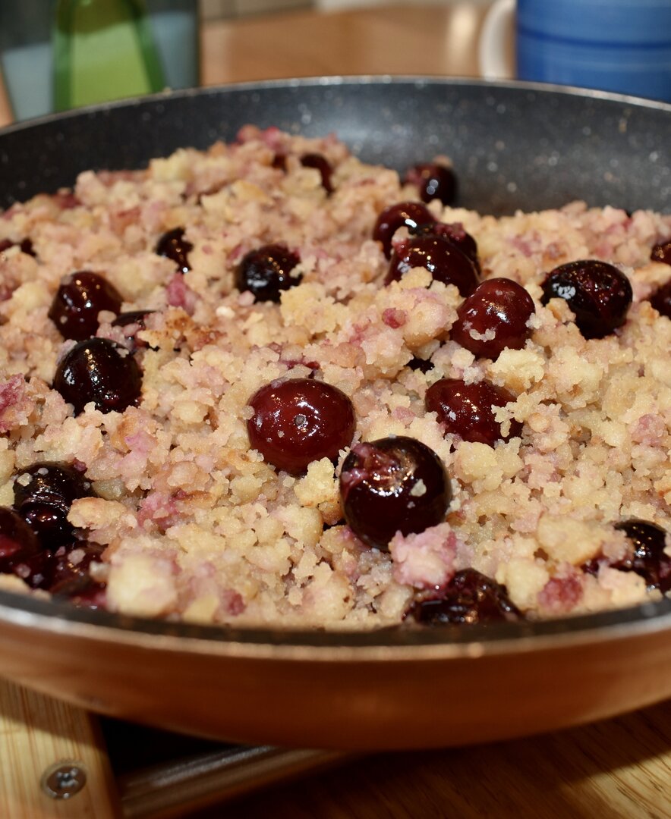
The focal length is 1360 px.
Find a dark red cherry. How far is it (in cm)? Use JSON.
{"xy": [393, 489], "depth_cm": 24.7}
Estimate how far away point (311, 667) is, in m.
0.193
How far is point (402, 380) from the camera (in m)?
0.293
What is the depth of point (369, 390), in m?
0.289
